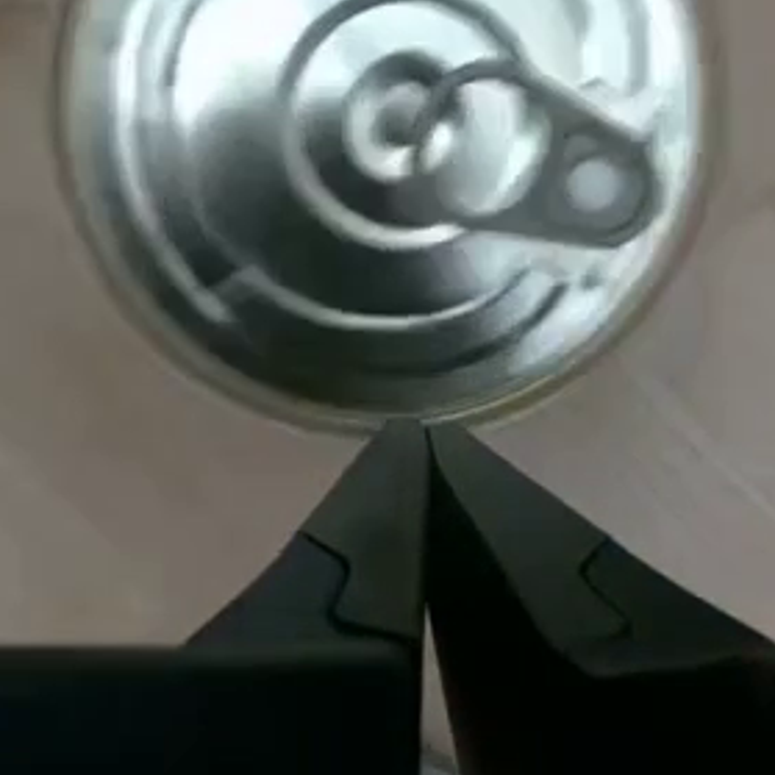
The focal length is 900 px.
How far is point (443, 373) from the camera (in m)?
0.161
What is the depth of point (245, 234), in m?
0.155
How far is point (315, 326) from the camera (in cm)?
15.8
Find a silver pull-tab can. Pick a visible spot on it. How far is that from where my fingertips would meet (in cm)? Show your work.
Where the fingertips would meet: pixel (432, 455), depth: about 10.9 cm
Silver pull-tab can: pixel (387, 104), depth: about 15.3 cm
Ahead = object depth - fingertip depth = 15.3 - 10.9 = 4.4 cm
Right of the fingertips: about -0.3 cm
Down from the fingertips: about -5.2 cm
Straight-line distance = sqrt(ahead^2 + right^2 + down^2) = sqrt(4.4^2 + (-0.3)^2 + (-5.2)^2) = 6.8 cm
